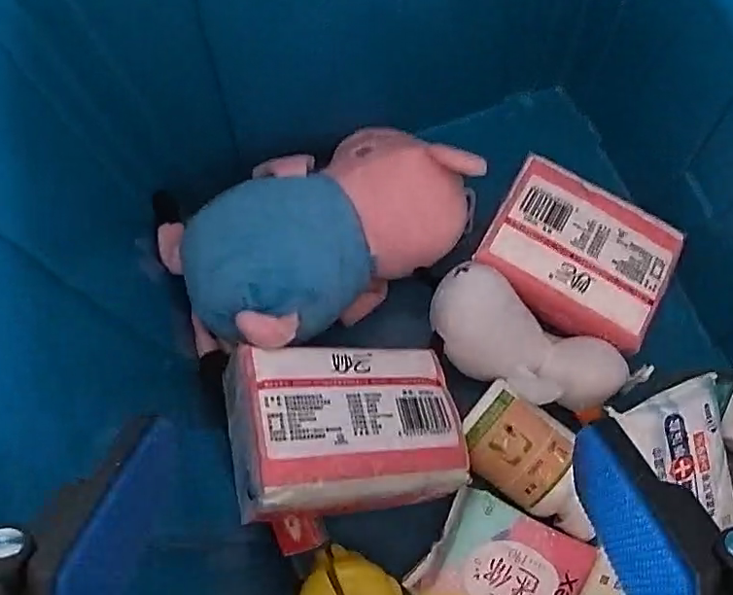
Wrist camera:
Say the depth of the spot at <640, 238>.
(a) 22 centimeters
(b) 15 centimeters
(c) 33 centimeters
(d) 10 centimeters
(c) 33 centimeters
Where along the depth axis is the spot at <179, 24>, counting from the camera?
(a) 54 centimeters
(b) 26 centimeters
(b) 26 centimeters
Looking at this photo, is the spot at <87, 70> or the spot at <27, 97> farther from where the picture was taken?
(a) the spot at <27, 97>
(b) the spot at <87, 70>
(b) the spot at <87, 70>
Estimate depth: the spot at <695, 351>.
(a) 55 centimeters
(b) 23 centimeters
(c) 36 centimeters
(c) 36 centimeters
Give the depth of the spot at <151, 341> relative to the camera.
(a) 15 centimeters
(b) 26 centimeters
(b) 26 centimeters
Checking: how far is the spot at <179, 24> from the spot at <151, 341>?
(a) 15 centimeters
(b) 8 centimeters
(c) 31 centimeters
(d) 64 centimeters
(a) 15 centimeters
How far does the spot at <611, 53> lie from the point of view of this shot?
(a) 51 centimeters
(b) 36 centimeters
(b) 36 centimeters
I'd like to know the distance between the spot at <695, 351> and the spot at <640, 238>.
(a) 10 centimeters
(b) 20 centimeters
(a) 10 centimeters
